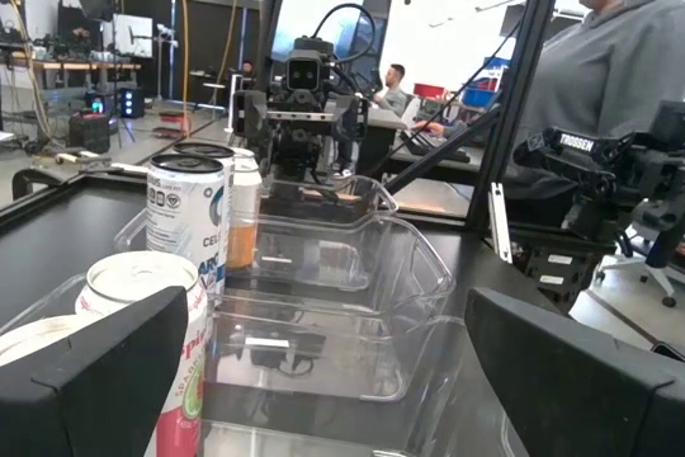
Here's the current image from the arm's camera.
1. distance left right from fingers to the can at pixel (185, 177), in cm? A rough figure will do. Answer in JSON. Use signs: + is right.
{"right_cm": -9}
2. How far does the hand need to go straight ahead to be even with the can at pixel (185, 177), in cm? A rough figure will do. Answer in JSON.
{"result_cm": 19}
